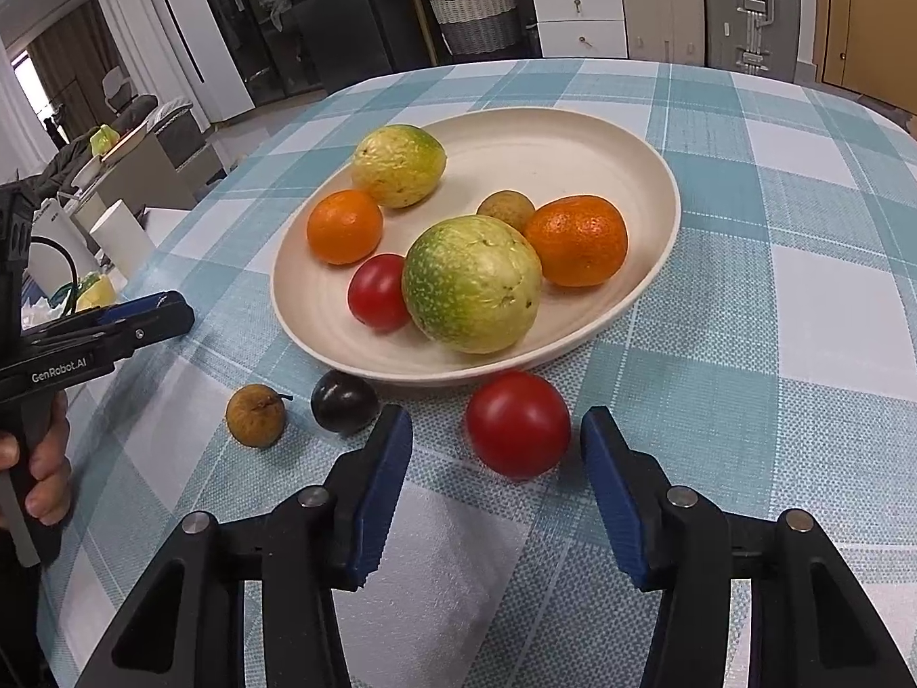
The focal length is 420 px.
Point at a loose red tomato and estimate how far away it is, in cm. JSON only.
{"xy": [517, 424], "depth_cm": 11.6}
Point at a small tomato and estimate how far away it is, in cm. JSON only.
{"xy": [378, 292], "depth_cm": 17.0}
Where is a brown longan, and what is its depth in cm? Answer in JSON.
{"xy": [506, 208], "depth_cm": 18.2}
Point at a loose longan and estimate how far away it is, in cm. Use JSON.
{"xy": [257, 415], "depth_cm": 14.7}
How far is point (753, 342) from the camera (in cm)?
14.7
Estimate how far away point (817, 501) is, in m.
0.101
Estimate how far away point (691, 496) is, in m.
0.073
